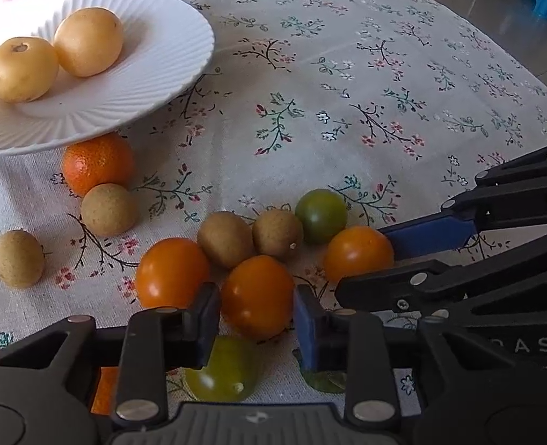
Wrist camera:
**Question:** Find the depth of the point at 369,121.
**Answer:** 264 mm

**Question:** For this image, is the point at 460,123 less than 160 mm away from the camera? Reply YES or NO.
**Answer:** NO

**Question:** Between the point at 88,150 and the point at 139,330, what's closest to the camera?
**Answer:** The point at 139,330

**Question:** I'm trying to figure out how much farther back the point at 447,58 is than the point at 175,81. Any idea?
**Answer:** 166 mm

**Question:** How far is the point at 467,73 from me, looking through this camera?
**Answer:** 354 mm

